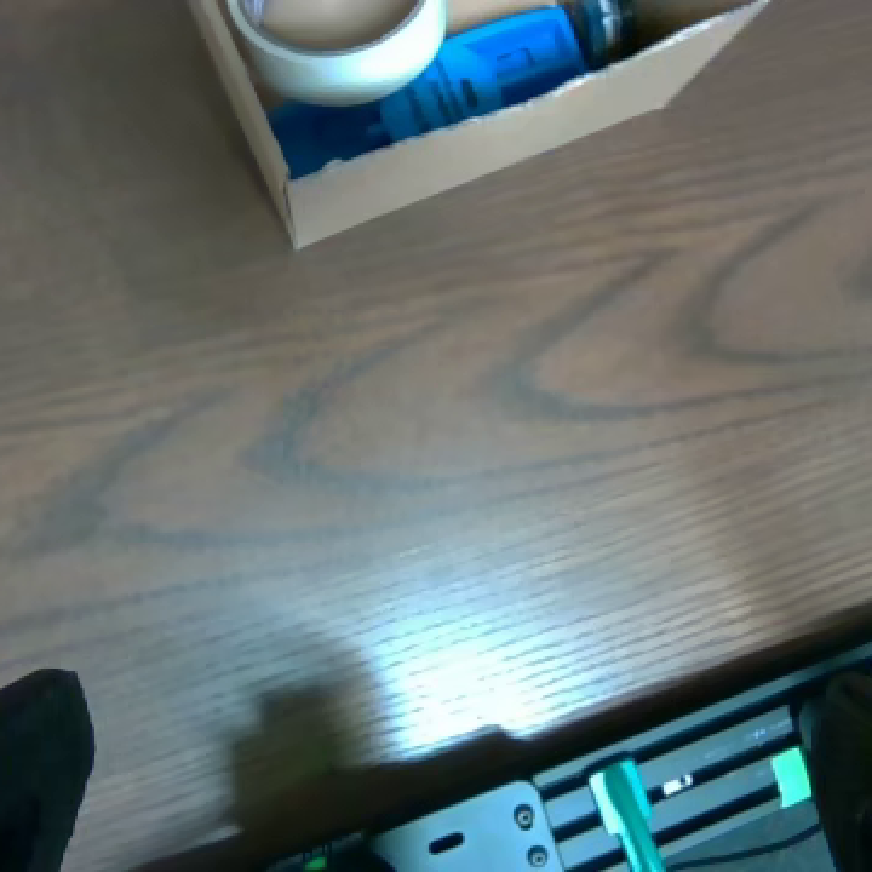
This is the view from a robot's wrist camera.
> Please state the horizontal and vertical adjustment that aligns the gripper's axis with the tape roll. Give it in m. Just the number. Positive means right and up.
[-0.038, 0.065]
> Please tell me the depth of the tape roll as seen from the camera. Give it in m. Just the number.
0.315
